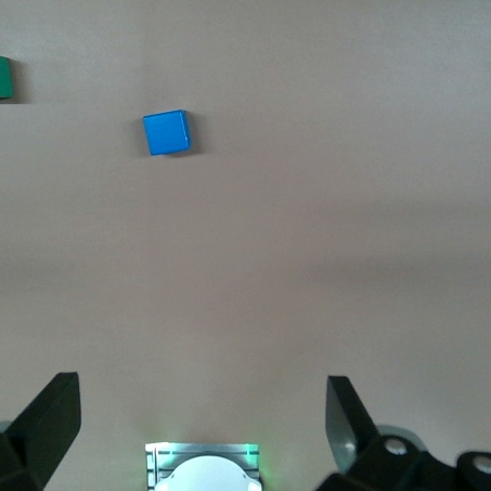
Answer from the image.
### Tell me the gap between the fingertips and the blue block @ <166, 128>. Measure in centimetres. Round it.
41 cm

